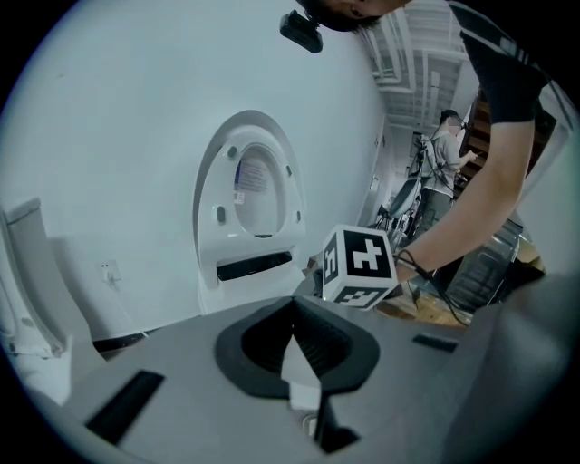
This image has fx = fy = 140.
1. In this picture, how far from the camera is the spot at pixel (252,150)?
16.4 in
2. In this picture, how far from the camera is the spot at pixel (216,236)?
12.3 in
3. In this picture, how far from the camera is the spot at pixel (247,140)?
14.6 in
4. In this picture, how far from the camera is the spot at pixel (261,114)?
15.2 in
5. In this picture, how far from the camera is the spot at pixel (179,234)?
16.1 in
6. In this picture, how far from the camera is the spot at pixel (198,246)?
11.4 in
